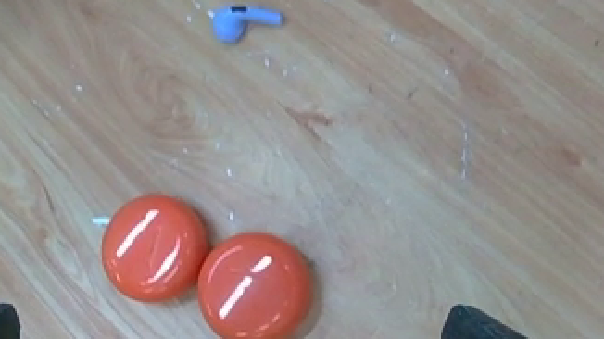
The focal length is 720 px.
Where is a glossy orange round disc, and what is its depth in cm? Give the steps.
Location: (156, 239)
Endpoints: (134, 296), (173, 198)
Size in pixels = √((173 − 134)² + (296 − 198)²) = 105 px
Real size ≈ 4.7 cm
Depth = focal length × real size / size in pixels = 720 × 4.7 / 105 = 32.2 cm
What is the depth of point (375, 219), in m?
0.313
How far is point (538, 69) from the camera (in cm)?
30.3
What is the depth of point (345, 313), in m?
0.310
